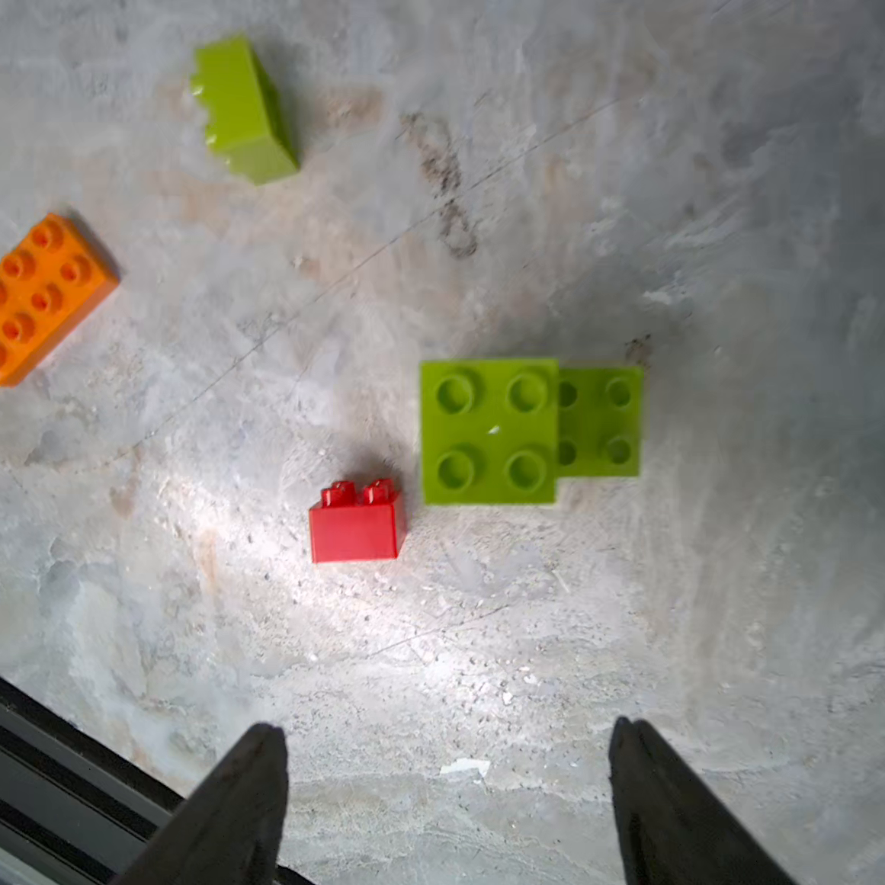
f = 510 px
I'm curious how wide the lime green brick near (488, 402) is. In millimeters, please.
38 mm
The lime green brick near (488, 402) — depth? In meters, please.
0.145 m
